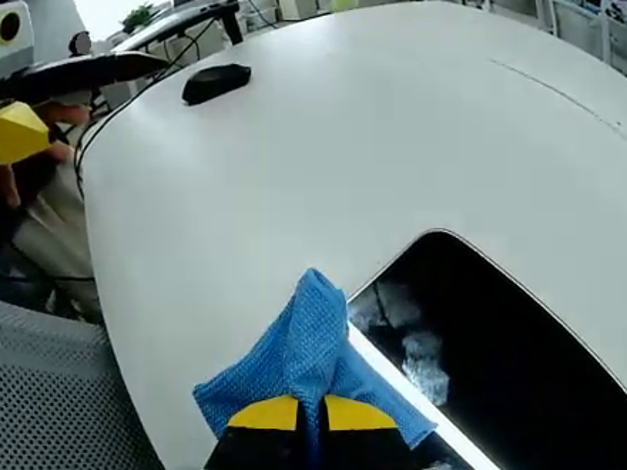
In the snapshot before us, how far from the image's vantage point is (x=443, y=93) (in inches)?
11.40

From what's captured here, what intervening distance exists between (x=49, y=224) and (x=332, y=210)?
779 mm

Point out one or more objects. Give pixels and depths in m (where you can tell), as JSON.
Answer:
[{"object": "white table", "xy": [394, 130], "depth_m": 0.249}, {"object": "blue cleaning cloth", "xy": [301, 336], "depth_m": 0.106}, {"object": "mirror", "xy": [522, 386]}]

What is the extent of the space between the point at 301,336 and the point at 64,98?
0.877 ft

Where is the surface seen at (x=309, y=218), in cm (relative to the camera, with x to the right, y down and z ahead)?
(-0.2, -1.1, 19.7)

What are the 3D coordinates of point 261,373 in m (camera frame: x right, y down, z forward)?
(-0.020, 0.055, 0.108)

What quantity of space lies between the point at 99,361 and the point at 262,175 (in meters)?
0.189

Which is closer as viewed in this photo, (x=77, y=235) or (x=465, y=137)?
(x=465, y=137)

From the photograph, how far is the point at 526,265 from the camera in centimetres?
15.1

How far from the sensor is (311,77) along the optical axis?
1.151ft

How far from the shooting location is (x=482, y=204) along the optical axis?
0.185 metres

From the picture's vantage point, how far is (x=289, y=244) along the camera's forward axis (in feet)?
0.611

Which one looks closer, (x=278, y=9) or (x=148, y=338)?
(x=148, y=338)

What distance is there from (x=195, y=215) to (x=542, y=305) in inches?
9.57

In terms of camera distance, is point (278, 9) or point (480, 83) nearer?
point (480, 83)

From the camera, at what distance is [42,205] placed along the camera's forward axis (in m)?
0.537

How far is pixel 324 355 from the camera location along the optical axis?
0.103 meters

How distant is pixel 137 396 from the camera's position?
138 mm
